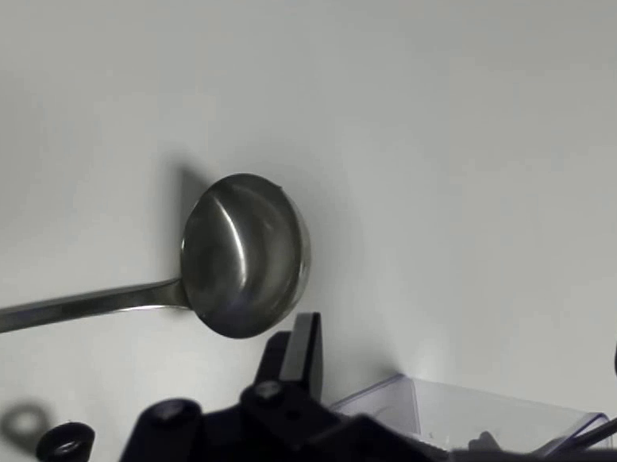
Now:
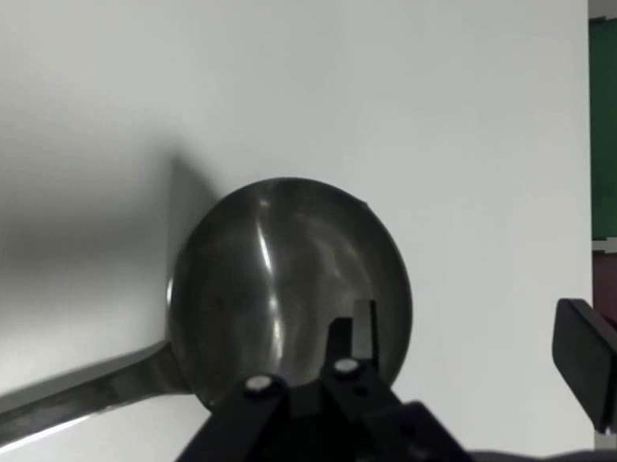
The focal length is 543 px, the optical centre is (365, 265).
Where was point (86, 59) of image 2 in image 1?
[186, 123]
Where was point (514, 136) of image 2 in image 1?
[541, 120]
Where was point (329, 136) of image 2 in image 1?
[347, 144]
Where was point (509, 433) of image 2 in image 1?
[553, 374]
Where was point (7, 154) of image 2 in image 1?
[152, 177]
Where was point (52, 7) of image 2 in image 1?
[168, 100]
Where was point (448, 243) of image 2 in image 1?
[466, 213]
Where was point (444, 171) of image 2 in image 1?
[458, 157]
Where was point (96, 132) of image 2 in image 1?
[194, 161]
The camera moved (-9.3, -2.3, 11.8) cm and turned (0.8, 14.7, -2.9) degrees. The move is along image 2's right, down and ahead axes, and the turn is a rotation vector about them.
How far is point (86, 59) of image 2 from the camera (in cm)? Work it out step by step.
In image 1: (186, 123)
Lens distortion: small
With the camera's turn undone = (186, 123) rotated by (-0.8, -14.7, 2.9) degrees = (23, 100)
Parallax in x = 23 − 86 = -63 px
Pixels from centre = 23 − 365 = -342 px
Depth = (focal length × move right − pixels from centre × move ahead) ÷ parallax = (543 × (-9.3) − (-342) × 11.8) ÷ (-63) = (-5049.9 − (-4035.6)) ÷ (-63) = -1014.3 ÷ (-63) = 16.1 cm
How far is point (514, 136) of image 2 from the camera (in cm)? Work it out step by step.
In image 1: (541, 120)
Lens distortion: small
With the camera's turn undone = (541, 120) rotated by (-0.8, -14.7, 2.9) degrees = (402, 140)
Parallax in x = 402 − 514 = -112 px
Pixels from centre = 402 − 365 = 37 px
Depth = (focal length × move right − pixels from centre × move ahead) ÷ parallax = (543 × (-9.3) − 37 × 11.8) ÷ (-112) = (-5049.9 − 436.6) ÷ (-112) = -5486.5 ÷ (-112) = 49.0 cm
